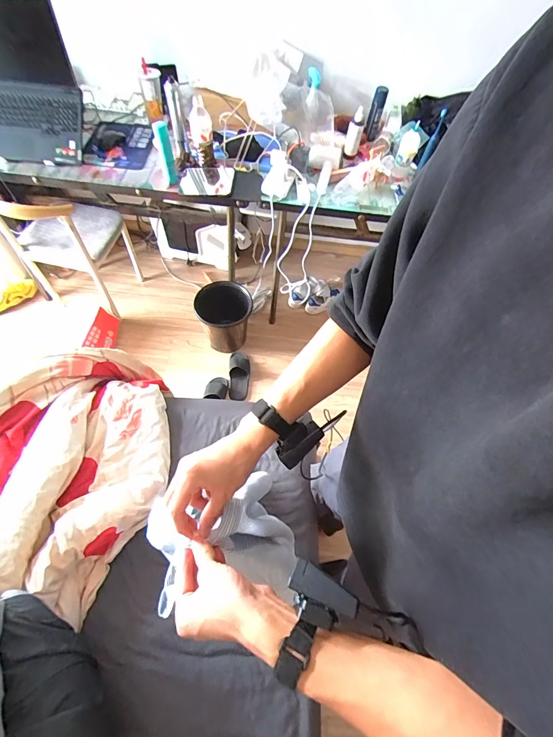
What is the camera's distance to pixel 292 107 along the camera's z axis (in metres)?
1.323

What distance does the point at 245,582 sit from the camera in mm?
358

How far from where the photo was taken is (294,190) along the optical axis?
1219 mm

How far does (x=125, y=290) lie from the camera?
1889mm

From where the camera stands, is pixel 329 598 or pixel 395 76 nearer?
pixel 329 598

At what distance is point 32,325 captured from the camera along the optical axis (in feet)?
5.967

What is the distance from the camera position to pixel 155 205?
1.631m

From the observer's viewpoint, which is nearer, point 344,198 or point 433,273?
point 433,273

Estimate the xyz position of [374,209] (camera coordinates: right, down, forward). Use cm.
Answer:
(36.3, -58.9, 126.0)

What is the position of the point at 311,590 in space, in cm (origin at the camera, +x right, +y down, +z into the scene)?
(3.3, 21.5, 32.8)

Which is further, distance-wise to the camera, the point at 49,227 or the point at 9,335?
the point at 9,335

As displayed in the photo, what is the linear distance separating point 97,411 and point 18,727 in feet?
2.212

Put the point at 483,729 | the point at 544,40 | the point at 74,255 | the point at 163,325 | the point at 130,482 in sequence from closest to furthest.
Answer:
1. the point at 544,40
2. the point at 483,729
3. the point at 130,482
4. the point at 74,255
5. the point at 163,325

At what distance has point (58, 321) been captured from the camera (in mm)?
1854

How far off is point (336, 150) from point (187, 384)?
1.167 meters

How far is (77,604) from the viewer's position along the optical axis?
820 millimetres

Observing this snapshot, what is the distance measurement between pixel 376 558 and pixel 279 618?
180 mm

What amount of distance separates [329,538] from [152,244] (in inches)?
72.67

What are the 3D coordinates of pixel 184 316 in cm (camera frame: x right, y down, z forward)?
(-49.5, -27.7, 181.7)

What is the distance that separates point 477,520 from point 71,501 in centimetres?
97.8

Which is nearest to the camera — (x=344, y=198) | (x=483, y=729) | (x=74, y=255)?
(x=483, y=729)

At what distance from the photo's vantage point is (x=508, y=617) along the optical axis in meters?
0.242

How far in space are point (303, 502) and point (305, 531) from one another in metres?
0.080
